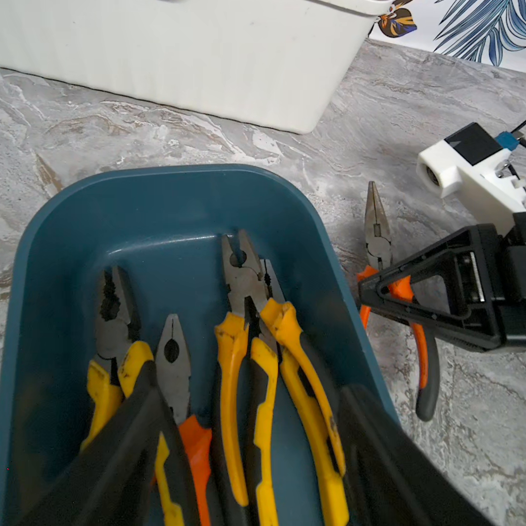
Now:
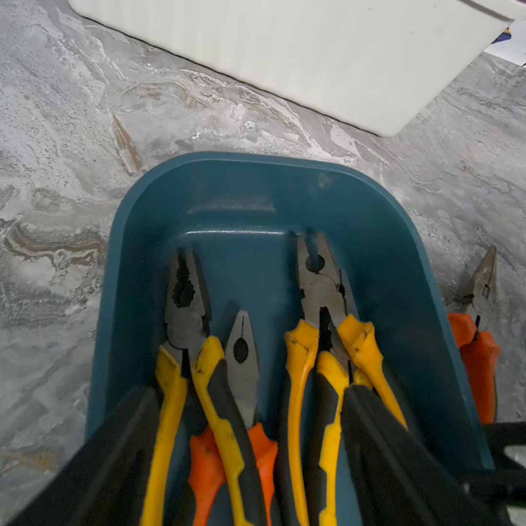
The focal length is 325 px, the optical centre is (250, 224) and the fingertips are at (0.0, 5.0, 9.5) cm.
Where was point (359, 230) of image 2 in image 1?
[275, 221]
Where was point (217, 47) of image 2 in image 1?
[130, 76]
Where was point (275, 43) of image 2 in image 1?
[180, 65]
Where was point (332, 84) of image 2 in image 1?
[241, 95]
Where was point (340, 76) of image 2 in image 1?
[247, 85]
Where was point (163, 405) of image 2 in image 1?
[94, 413]
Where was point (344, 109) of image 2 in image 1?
[260, 114]
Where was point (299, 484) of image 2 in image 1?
[235, 464]
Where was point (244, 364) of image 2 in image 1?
[175, 363]
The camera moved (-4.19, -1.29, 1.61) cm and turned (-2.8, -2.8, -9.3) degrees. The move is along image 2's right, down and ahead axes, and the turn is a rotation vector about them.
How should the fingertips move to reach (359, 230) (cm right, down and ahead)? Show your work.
In image 1: (275, 221)
Lens distortion: small
With the camera's turn undone = (275, 221) rotated by (2.8, 2.8, 9.3) degrees = (292, 211)
Parallax in x = 292 - 359 = -67 px
Pixels from centre = 292 - 250 = 42 px
Depth = (focal length × move right - pixels from centre × move ahead) / parallax = (325 × (-4.19) - 42 × 1.61) / (-67) = (-1361.75 - 67.62) / (-67) = -1429.37 / (-67) = 21.3 cm
Right of the camera = (x - centre x) × depth / focal length = (359 - 250) × 21.3 / 325 = 7.1 cm
Down from the camera = (y - centre y) × depth / focal length = (230 - 224) × 21.3 / 325 = 0.4 cm
From the fingertips = (right, down, depth) - fingertips = (7.1, 0.4, 21.3) - (0.0, 5.0, 9.5) = (7.1, -4.6, 11.8) cm
Between the fingers? no
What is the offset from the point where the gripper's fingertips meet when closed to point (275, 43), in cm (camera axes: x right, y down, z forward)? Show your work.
In image 1: (180, 65)
Lens distortion: small
With the camera's turn undone = (180, 65) rotated by (2.8, 2.8, 9.3) degrees = (223, 38)
Parallax in x = 223 - 275 = -52 px
Pixels from centre = 223 - 250 = -27 px
Depth = (focal length × move right - pixels from centre × move ahead) / parallax = (325 × (-4.19) - (-27) × 1.61) / (-52) = (-1361.75 - (-43.47)) / (-52) = -1318.28 / (-52) = 25.4 cm
Right of the camera ≈ 1.9 cm
Down from the camera ≈ -13.2 cm
From the fingertips = (right, down, depth) - fingertips = (1.9, -13.2, 25.4) - (0.0, 5.0, 9.5) = (1.9, -18.2, 15.9) cm
Between the fingers? no
